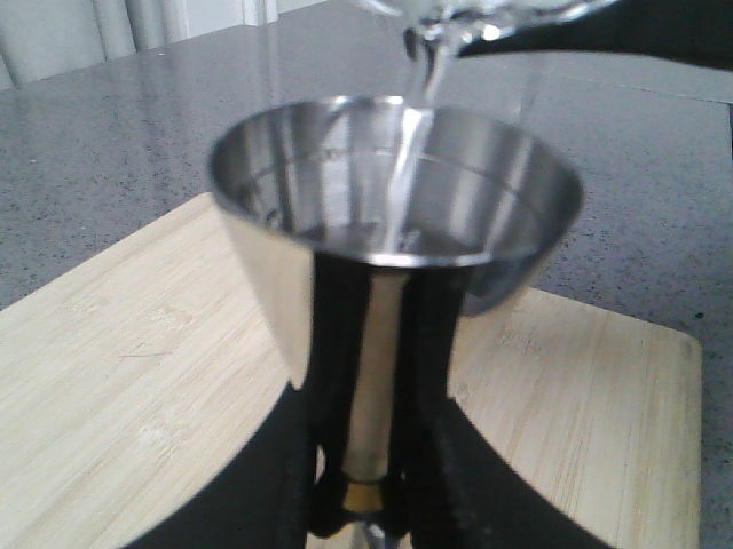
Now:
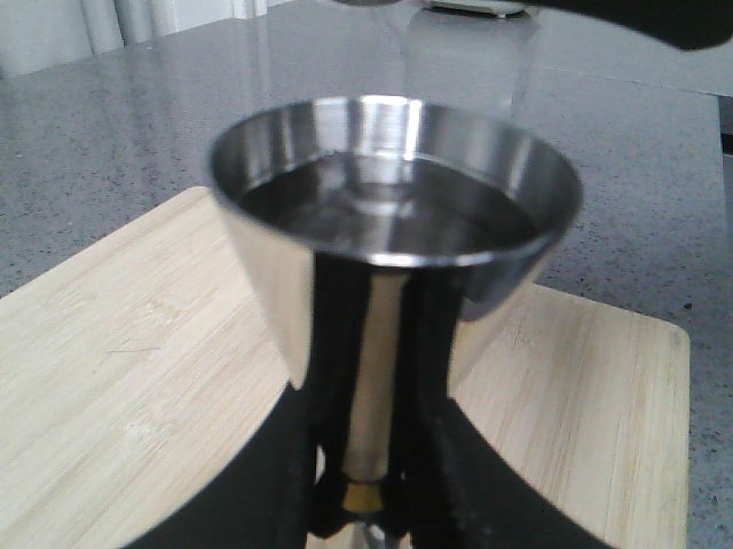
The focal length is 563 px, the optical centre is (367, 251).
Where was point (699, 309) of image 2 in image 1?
[710, 318]
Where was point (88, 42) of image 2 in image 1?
[101, 49]
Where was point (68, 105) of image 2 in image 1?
[81, 111]
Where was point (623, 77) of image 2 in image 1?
[633, 84]
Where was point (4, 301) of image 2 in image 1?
[18, 305]
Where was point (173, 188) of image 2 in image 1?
[185, 193]
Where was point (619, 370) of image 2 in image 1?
[630, 379]
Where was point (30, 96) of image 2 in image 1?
[43, 102]
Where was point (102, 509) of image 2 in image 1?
[115, 513]
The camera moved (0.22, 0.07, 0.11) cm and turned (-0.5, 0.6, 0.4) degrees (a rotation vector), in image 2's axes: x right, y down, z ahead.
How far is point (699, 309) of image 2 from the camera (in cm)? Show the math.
Match in image 1: (710, 318)
Lens distortion: small
Without the rotation = (710, 318) rotated by (0.5, -0.6, -0.4) degrees = (702, 310)
Parallax in x = 702 − 699 = 3 px, too small to triangulate
Depth by eye ≈ 29.2 cm
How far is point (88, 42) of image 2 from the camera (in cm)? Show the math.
Match in image 1: (101, 49)
Lens distortion: small
Without the rotation = (101, 49) rotated by (0.5, -0.6, -0.4) degrees = (91, 44)
Parallax in x = 91 − 88 = 3 px, too small to triangulate
Depth by eye ≈ 62.9 cm
